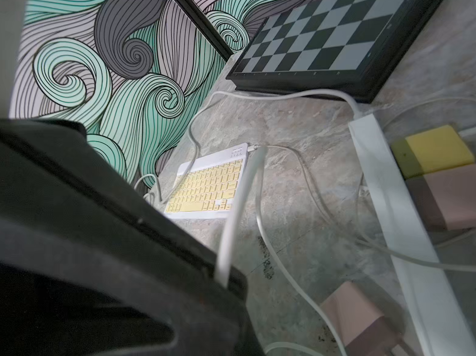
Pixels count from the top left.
Is 50 cm more than the distance from the fingertips to the keyboard located at (204,198)?
Answer: Yep.
